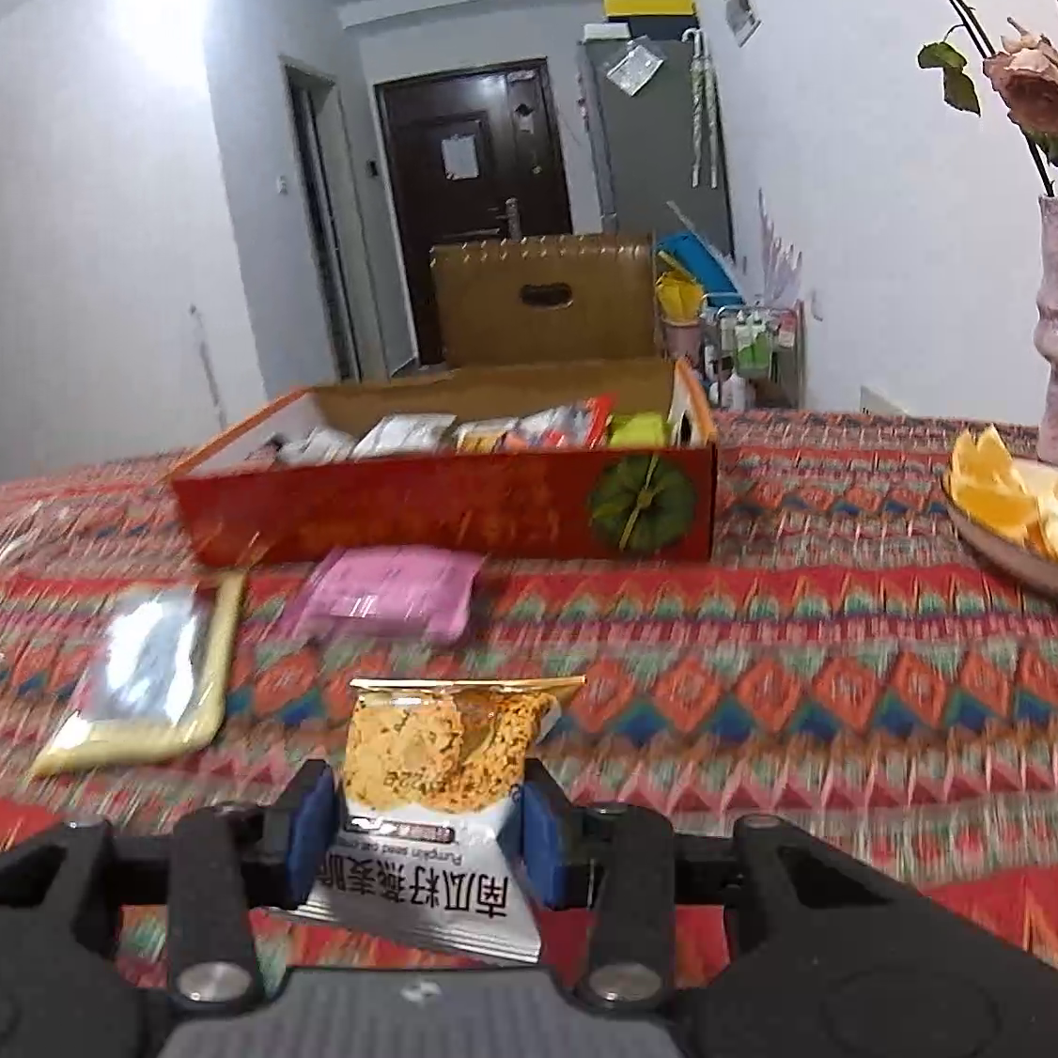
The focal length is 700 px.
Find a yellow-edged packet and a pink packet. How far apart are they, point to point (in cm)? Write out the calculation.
Yellow-edged packet: pixel (151, 691), depth: about 31.7 cm
Pink packet: pixel (381, 593), depth: about 34.3 cm
Difference in the image plane: about 12.0 cm
Depth difference = 34.3 - 31.7 = 2.6 cm
Total distance = sqrt(difference in the image plane^2 + depth difference^2) = sqrt(12.0^2 + 2.6^2) = 12.3 cm
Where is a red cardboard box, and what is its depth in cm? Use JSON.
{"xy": [574, 500], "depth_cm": 35.5}
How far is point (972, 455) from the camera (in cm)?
33.4
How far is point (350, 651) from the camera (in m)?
0.337
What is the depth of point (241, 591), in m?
0.404
